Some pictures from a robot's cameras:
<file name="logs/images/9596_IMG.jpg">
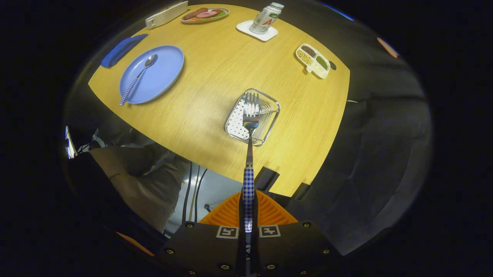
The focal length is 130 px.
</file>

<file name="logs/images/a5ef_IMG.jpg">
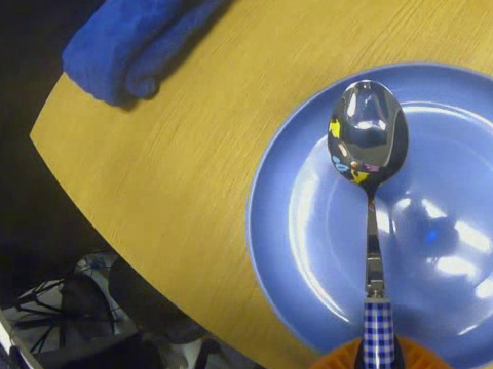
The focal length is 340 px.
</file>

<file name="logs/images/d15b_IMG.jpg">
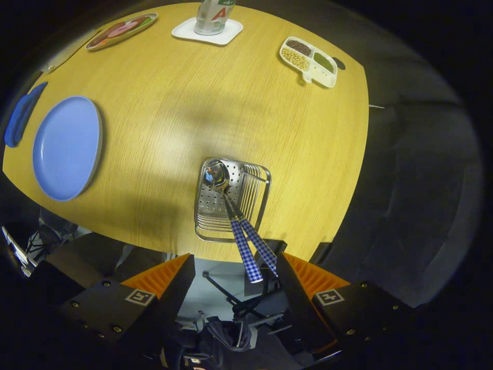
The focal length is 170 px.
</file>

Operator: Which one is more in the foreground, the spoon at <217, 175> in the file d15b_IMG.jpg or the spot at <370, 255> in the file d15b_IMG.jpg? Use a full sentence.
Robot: Pretty sure it's the spoon at <217, 175> in the file d15b_IMG.jpg.
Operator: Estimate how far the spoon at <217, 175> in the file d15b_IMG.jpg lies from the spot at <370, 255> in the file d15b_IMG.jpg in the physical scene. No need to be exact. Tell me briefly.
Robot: 0.75m or so.
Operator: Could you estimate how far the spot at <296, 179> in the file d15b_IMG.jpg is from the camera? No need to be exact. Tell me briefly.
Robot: 0.31m or so.
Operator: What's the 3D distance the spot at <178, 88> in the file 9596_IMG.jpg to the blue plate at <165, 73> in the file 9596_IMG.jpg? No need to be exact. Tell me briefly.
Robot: It's about 0.07m.
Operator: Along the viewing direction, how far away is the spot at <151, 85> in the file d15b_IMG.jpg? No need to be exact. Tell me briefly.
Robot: That's 0.20m.
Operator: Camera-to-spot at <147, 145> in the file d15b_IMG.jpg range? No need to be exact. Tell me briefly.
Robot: Approximately 0.23m.
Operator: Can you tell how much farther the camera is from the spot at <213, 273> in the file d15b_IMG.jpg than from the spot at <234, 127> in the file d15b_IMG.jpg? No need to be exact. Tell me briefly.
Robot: The gap is 0.80m.
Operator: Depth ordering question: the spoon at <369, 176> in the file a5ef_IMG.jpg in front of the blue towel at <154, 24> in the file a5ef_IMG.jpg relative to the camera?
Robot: Yes
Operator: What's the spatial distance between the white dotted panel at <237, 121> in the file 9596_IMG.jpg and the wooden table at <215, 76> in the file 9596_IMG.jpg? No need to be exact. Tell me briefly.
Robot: Straight line: 0.14m.
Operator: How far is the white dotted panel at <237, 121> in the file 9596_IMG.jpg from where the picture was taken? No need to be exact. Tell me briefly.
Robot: I'd estimate 0.29m.
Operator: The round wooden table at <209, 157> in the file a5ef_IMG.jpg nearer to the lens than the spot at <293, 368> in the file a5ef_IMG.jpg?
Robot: No
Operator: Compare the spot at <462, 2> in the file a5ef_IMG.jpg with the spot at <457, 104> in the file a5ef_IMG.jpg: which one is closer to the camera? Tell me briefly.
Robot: That's the spot at <457, 104> in the file a5ef_IMG.jpg.
